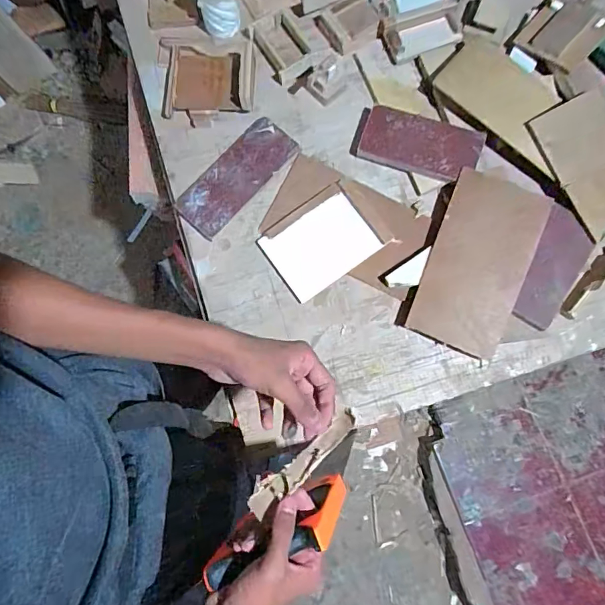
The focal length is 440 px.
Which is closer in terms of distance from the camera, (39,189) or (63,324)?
(63,324)

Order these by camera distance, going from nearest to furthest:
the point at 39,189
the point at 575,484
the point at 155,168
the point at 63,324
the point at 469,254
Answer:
1. the point at 63,324
2. the point at 469,254
3. the point at 155,168
4. the point at 575,484
5. the point at 39,189

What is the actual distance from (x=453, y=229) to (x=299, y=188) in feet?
0.863

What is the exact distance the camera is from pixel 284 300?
72.8 cm

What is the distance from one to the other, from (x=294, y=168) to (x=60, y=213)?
3.871ft

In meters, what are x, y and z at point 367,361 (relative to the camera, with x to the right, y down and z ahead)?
(0.105, 0.094, 0.704)

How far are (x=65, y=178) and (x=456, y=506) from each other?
169.3cm

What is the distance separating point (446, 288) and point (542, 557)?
958 millimetres

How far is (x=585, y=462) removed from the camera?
1220mm

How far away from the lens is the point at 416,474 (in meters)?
1.319

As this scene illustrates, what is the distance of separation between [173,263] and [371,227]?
1.348 feet

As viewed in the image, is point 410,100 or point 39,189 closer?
point 410,100

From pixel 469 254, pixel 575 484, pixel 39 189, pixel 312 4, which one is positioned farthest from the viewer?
pixel 39 189

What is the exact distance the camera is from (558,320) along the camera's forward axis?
704 mm

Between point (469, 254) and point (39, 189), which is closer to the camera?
point (469, 254)

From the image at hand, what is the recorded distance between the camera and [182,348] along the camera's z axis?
0.406 m

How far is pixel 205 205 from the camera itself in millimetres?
743

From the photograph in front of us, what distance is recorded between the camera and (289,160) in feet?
2.460

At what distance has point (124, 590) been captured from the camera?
0.362 metres

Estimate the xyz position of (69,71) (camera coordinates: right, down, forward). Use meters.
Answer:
(-0.911, -0.903, 1.717)

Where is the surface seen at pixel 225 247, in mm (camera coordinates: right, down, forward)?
(-129, -92, 738)

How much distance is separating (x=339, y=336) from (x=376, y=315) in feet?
0.227

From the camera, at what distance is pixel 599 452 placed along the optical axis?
1.227 meters
